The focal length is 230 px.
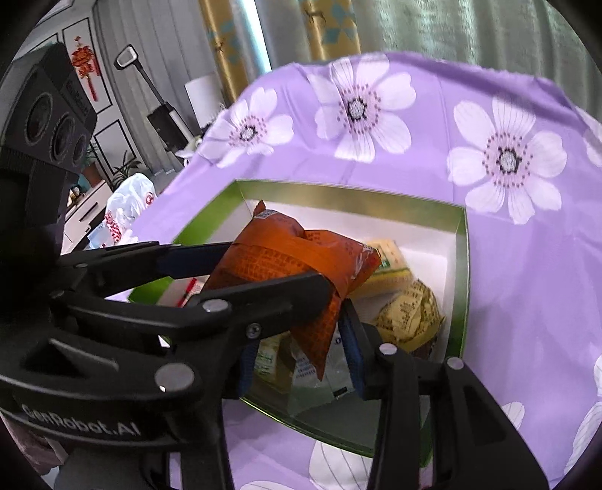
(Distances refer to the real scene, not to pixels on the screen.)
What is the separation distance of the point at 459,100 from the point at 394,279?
339mm

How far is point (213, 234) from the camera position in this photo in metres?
0.269

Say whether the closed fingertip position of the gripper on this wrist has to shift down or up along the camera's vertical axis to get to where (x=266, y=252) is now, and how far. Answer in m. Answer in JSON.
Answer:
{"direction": "up", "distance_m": 0.034}

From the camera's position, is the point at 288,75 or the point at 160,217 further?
the point at 288,75

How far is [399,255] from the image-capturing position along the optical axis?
0.213m

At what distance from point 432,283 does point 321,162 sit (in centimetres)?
29.6

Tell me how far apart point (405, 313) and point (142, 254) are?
0.532 feet

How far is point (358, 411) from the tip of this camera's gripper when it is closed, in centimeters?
9.5

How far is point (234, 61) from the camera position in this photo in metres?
0.809

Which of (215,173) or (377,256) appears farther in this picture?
(215,173)

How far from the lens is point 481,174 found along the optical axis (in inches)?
10.97

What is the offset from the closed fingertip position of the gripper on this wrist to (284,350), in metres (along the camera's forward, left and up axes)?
(0.018, 0.013, -0.035)

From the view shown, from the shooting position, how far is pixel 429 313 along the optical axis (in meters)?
0.140

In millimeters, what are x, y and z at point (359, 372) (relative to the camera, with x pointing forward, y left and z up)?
(69, -19, -43)

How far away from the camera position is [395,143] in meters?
0.372

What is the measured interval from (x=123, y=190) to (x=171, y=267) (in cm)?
77.6

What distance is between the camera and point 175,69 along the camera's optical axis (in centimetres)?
94.0

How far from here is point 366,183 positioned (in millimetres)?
334

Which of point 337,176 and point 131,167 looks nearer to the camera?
point 337,176

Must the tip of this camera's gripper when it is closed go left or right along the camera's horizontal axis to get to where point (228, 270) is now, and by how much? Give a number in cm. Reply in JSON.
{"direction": "left", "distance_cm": 3.5}

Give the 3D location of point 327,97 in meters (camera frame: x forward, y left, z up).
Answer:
(0.377, -0.048, 0.286)

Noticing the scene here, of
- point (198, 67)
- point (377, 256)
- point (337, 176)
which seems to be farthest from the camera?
point (198, 67)

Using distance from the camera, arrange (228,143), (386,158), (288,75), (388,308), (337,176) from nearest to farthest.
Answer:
1. (388,308)
2. (337,176)
3. (386,158)
4. (288,75)
5. (228,143)

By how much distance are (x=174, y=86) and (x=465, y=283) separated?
5.501 ft

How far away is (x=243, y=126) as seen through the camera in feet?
1.752

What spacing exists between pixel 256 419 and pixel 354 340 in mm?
134

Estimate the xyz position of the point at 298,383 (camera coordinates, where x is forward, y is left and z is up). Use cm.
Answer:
(12.7, 0.2, -8.6)
